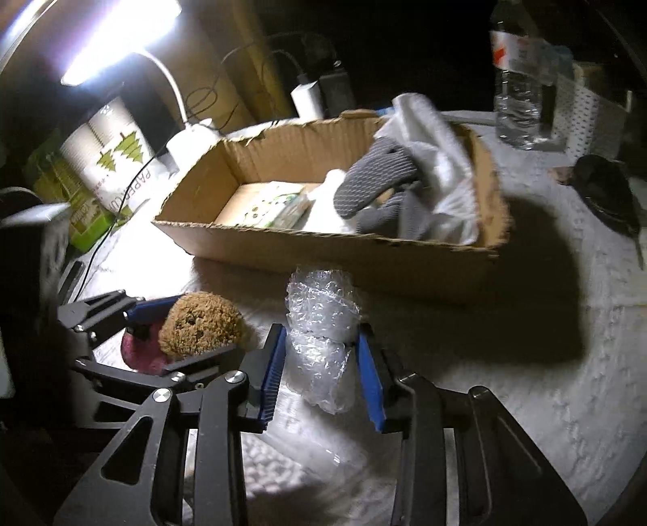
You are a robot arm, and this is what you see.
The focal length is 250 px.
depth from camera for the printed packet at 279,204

around 20.4 centimetres

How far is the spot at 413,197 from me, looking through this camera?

around 13.4 centimetres

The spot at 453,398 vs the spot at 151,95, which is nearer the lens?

the spot at 453,398

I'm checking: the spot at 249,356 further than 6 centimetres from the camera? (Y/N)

Y

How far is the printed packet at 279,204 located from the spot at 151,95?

around 53.0 centimetres

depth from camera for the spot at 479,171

around 13.7 centimetres

